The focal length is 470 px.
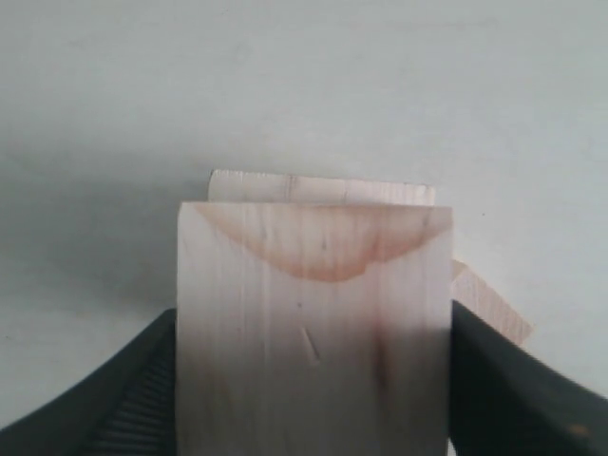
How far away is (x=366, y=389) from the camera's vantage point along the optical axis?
10.2 centimetres

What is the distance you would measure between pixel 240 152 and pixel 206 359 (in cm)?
15.4

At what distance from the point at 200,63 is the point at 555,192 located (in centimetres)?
19.1

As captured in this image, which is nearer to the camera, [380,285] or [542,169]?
[380,285]

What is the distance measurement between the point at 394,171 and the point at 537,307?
99 millimetres

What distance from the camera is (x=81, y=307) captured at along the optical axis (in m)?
0.245

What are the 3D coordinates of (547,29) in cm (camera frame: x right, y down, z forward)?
(12.3, -9.0, 23.7)

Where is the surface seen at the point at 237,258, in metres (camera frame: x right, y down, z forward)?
(-0.014, 0.011, 0.102)

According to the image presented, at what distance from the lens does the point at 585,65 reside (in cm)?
23.6

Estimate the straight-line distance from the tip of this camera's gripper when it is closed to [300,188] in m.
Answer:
0.059

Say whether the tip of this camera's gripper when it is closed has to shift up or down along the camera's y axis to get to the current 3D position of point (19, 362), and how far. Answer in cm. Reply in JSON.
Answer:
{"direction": "down", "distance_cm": 4.6}

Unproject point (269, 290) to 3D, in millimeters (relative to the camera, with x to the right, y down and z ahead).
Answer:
(-7, 18, 102)

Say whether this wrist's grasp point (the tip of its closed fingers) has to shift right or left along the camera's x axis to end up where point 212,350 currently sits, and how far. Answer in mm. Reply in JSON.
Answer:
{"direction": "left", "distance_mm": 21}

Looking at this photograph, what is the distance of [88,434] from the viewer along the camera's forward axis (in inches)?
2.65

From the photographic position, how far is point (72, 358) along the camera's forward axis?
24.6 cm

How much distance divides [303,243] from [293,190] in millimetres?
62

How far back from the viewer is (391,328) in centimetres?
10.3

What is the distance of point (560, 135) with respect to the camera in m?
0.237

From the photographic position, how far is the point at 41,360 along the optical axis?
24.6cm

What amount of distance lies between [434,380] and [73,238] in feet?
0.677

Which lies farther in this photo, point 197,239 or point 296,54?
point 296,54

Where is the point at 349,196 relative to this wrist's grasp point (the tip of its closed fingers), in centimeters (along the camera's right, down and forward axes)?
(1.5, -3.8, 4.2)

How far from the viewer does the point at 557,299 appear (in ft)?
0.780

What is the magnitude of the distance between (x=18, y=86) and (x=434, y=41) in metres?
0.215

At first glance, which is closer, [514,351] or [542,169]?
[514,351]
